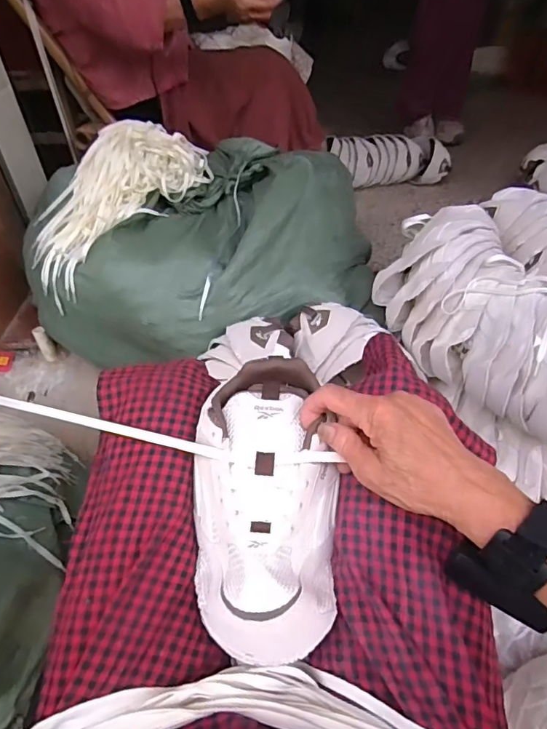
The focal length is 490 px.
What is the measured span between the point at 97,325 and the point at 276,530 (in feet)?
2.065

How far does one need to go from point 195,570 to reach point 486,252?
0.641 metres

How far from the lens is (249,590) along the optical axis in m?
0.347

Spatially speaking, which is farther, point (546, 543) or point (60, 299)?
point (60, 299)

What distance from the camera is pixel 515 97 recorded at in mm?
1929

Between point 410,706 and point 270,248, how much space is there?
68.7cm

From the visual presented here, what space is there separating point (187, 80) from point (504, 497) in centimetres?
120.8

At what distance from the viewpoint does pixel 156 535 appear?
15.38 inches

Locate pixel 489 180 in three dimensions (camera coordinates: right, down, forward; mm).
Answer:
(647, -553, 1473)

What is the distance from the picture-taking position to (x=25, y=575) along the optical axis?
0.608 metres

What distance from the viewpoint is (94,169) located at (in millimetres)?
913

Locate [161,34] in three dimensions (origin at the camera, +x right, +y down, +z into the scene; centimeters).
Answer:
(-22.9, -67.2, 100.5)

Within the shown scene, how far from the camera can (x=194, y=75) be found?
1.191m

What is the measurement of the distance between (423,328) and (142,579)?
1.911 ft

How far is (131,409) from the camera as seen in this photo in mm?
445

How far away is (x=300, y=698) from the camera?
33.4cm

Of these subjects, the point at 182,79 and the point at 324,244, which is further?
the point at 182,79

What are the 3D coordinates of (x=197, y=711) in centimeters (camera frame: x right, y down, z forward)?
(-5.1, 23.4, 32.4)

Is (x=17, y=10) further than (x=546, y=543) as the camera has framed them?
Yes

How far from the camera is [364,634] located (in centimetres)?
34.9

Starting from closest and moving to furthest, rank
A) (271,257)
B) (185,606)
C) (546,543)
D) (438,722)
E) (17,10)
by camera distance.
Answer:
(546,543) < (438,722) < (185,606) < (271,257) < (17,10)

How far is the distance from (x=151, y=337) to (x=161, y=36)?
0.650 meters

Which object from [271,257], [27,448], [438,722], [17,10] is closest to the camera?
[438,722]
